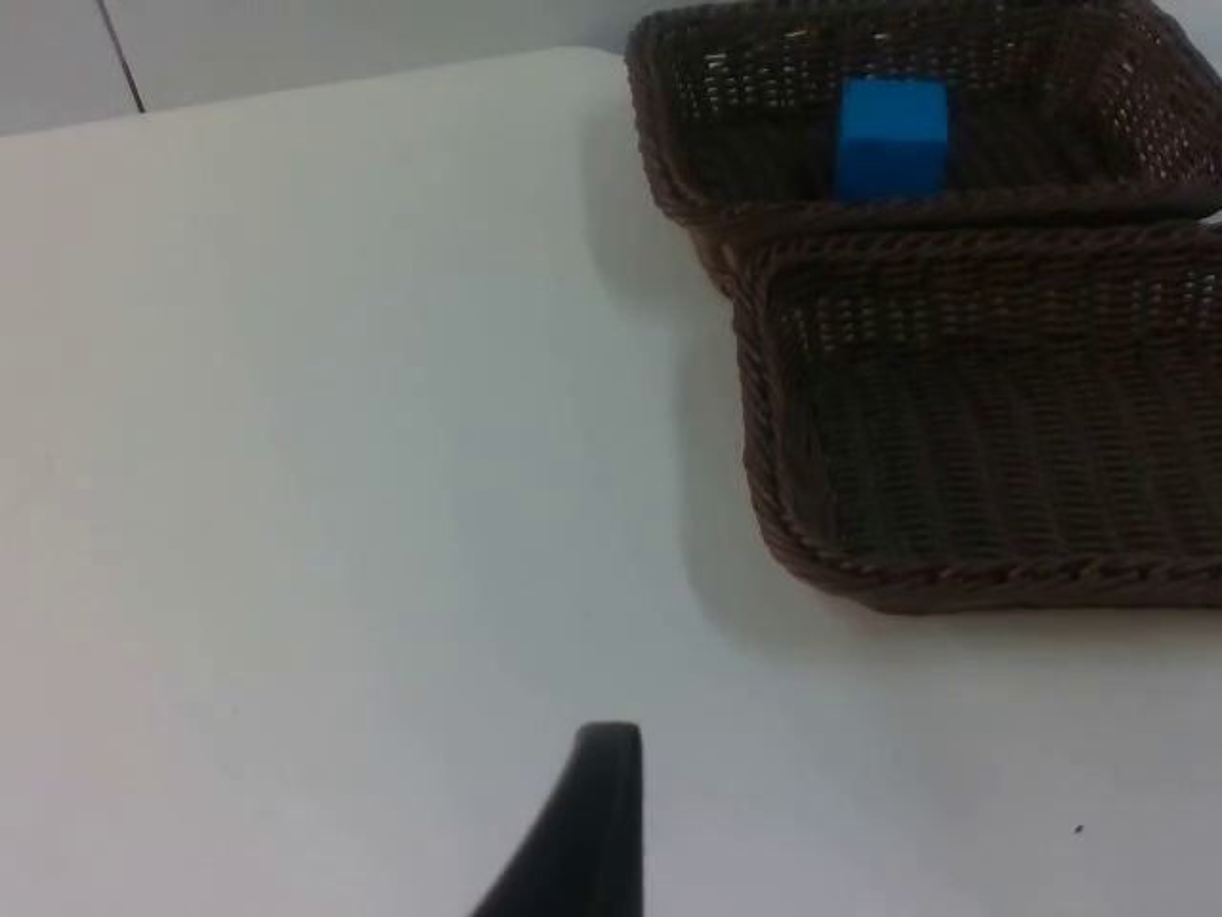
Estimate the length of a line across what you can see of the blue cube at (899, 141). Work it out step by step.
Physical size ≈ 5.0 cm
Edge pixels: (838, 139), (945, 143)
Size in the image = sqrt((945 - 838)^2 + (143 - 139)^2) = 107 px
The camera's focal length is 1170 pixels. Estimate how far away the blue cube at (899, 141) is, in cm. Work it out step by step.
Distance from the camera = focal length * physical size / size in the image = 1170 * 5.0 / 107 = 54.7 cm
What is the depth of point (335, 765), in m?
0.430
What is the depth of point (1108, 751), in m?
0.427
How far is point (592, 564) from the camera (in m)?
0.485
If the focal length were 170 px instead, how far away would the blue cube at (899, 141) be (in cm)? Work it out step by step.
Distance from the camera = focal length * physical size / size in the image = 170 * 5.0 / 107 = 7.9 cm
